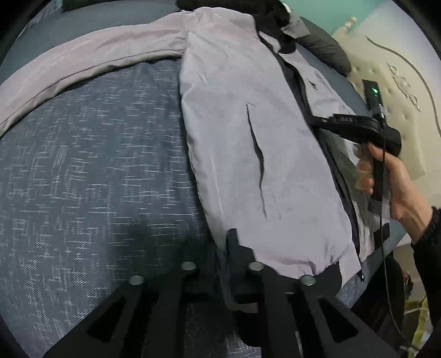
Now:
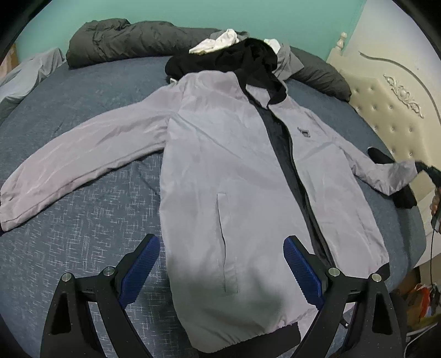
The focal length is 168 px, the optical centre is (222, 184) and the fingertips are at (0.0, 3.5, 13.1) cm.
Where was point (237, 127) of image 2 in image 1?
[255, 58]
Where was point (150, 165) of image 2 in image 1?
[162, 69]
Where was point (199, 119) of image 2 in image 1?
[218, 41]
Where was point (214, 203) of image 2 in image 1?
[244, 110]
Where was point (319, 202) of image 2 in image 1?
[333, 145]
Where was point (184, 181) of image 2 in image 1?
[209, 81]
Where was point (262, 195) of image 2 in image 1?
[285, 119]
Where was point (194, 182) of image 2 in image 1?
[220, 85]
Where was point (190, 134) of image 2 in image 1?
[212, 48]
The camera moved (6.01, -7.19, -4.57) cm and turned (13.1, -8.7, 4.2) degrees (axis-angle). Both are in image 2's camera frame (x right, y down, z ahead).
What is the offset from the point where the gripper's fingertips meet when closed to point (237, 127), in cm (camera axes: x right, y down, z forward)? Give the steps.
Same point in image 1: (255, 58)
Lens distortion: too large to triangulate
Estimated depth ≈ 34.5 cm
Right of the camera ≈ 3.2 cm
Down from the camera ≈ -12.3 cm
Offset = (right, down, depth) - fingertips = (3.2, -12.3, 34.5) - (0.0, 3.5, 13.1) = (3.2, -15.8, 21.4) cm
Between the fingers? no
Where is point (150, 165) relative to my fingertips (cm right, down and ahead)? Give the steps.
Same point in image 1: (162, 69)
Lens distortion: too large to triangulate
Estimated depth ≈ 25.6 cm
Right of the camera ≈ -11.7 cm
Down from the camera ≈ -3.1 cm
Offset = (right, down, depth) - fingertips = (-11.7, -3.1, 25.6) - (0.0, 3.5, 13.1) = (-11.7, -6.6, 12.5) cm
Between the fingers? no
